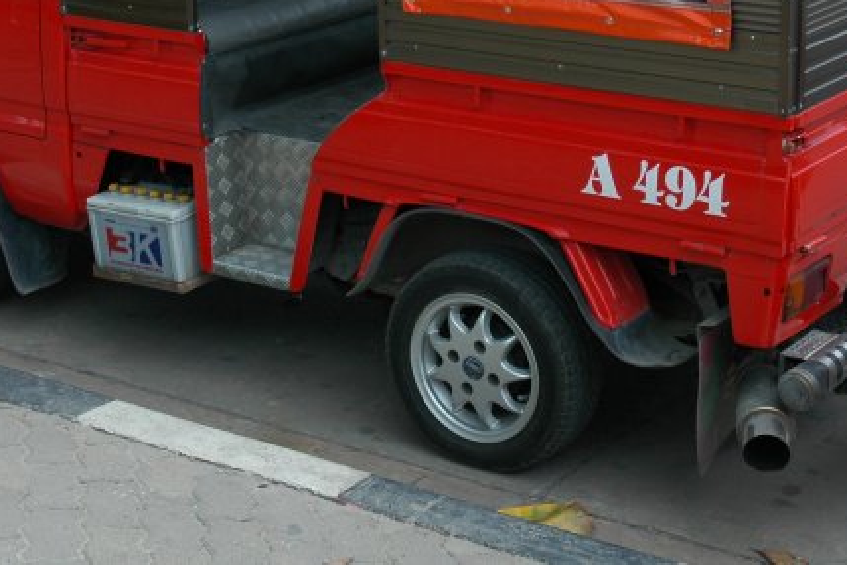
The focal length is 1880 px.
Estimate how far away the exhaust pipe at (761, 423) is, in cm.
397.0
